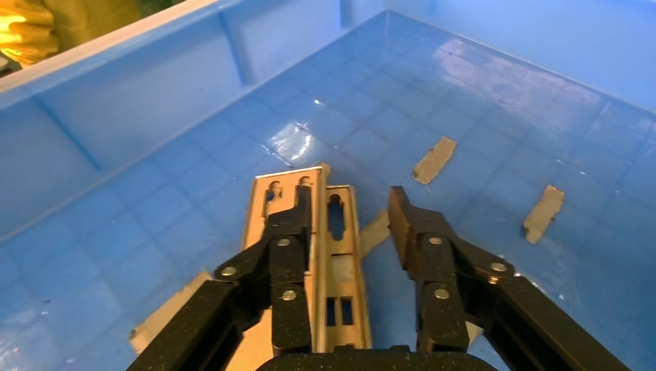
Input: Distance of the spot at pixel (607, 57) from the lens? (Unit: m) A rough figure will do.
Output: 0.25 m
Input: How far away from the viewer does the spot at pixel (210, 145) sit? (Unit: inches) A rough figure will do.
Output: 10 in
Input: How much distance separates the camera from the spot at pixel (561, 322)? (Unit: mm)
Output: 83 mm
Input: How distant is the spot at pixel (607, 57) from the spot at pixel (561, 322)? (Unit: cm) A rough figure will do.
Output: 26 cm
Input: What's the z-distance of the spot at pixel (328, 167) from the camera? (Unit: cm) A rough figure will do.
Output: 23 cm
